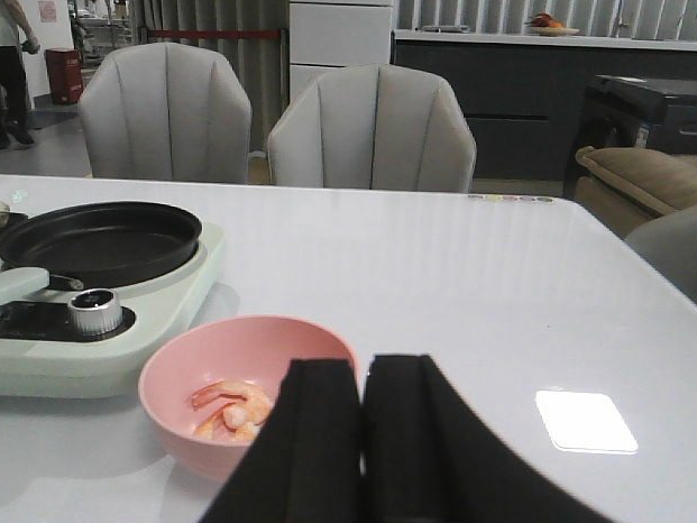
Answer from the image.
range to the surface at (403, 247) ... 69 centimetres
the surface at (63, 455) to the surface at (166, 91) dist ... 158 centimetres
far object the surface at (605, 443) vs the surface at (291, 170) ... the surface at (291, 170)
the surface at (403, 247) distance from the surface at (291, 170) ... 67 centimetres
